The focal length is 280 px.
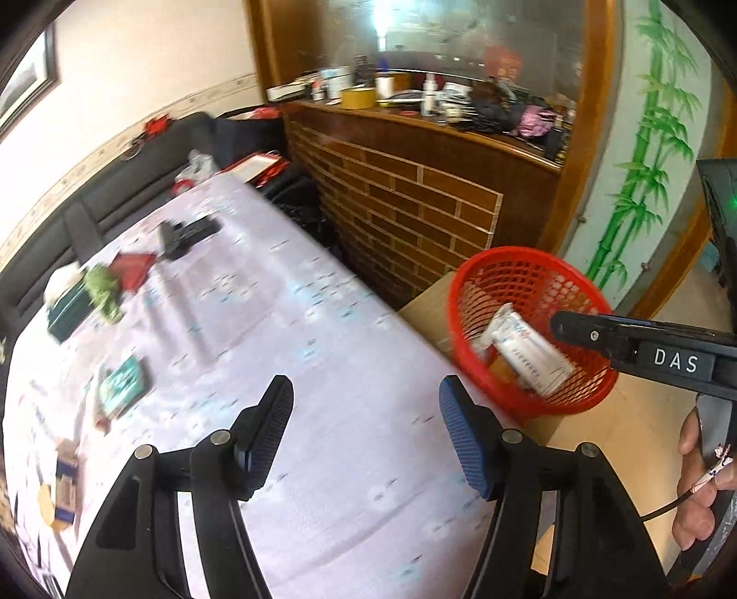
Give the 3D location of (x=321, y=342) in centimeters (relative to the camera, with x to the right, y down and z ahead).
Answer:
(-4.6, 3.6, 28.3)

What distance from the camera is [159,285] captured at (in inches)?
13.85

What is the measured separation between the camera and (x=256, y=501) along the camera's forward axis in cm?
18.8

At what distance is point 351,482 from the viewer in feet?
0.653

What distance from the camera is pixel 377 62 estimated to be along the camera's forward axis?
1.908 ft

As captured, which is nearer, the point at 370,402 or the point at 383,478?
the point at 383,478

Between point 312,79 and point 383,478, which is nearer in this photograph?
point 383,478

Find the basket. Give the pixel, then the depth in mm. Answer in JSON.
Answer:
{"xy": [594, 392], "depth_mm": 192}

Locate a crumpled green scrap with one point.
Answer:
(104, 290)

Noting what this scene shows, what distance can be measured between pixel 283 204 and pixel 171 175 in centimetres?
68.6

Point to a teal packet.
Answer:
(125, 385)

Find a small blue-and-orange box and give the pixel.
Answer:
(65,484)

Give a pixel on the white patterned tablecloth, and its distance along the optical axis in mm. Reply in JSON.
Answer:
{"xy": [286, 323], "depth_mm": 303}

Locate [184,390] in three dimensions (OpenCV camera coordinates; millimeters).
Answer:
(-201, 93, 255)

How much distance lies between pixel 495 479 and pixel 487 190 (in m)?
0.580

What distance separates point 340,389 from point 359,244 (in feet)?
2.729

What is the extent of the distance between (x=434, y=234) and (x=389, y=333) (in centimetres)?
50.2

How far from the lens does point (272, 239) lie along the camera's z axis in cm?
39.4

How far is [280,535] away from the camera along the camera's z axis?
0.169 meters

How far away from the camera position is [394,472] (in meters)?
0.201

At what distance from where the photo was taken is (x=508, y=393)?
19.6 cm

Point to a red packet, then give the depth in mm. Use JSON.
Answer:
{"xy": [131, 267], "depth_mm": 374}

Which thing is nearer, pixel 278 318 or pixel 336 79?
pixel 278 318
